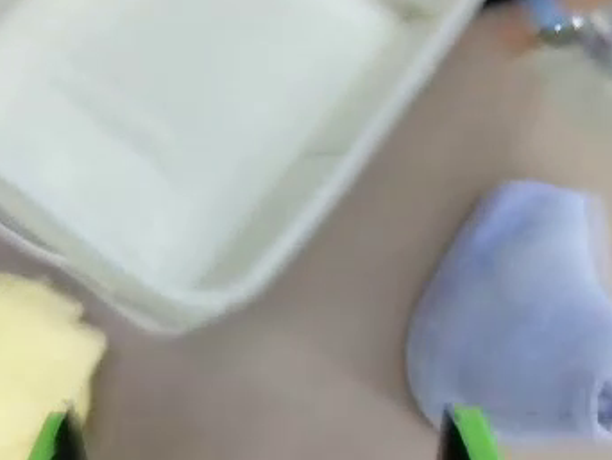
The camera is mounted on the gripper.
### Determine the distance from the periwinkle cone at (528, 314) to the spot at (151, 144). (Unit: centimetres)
Measured point to point, the periwinkle cone at (528, 314) and the spot at (151, 144) are 22.5 cm apart.

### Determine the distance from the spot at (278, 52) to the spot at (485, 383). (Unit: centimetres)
Measured point to point, the spot at (278, 52) and the spot at (485, 383) are 23.7 cm apart.

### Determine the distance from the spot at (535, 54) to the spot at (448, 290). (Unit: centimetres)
Measured point to point, the spot at (535, 54) and the spot at (448, 290) are 23.2 cm apart.

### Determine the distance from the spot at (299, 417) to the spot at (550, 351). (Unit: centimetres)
Measured point to point, the spot at (299, 417) and the spot at (550, 351) are 16.2 cm apart.

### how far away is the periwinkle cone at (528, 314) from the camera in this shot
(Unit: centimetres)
Along the camera's viewing axis, the periwinkle cone at (528, 314) is 29.2 cm out.

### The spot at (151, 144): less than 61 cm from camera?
yes

